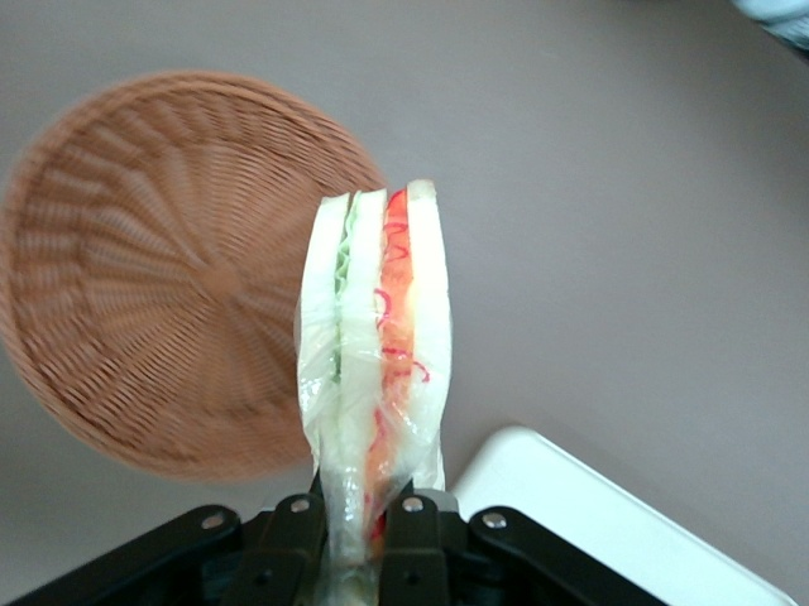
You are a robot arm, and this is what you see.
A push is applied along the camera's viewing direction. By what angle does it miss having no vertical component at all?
Around 82°.
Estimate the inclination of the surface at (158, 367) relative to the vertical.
Around 86°.
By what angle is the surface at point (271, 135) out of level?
Around 62°.
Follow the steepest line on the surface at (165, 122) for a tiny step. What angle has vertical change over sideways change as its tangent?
Around 54°.
